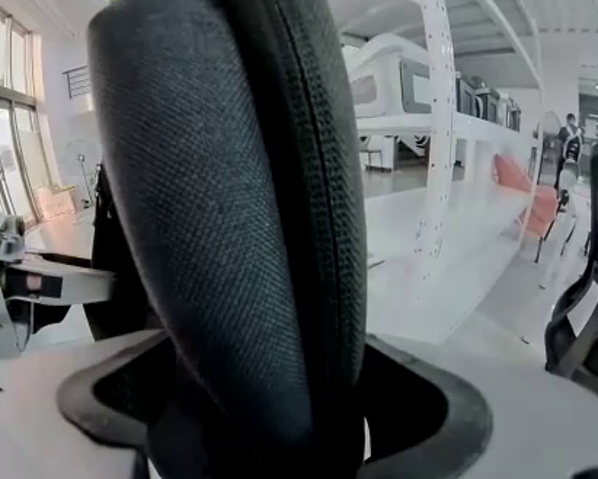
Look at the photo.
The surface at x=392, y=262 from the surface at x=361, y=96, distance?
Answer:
47.7 cm
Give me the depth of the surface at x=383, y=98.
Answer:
50.7 cm
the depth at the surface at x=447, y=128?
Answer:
35.1 cm
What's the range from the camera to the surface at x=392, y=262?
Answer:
63.1 cm
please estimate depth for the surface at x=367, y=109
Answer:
55.1 cm
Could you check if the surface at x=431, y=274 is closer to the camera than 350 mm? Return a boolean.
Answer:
False
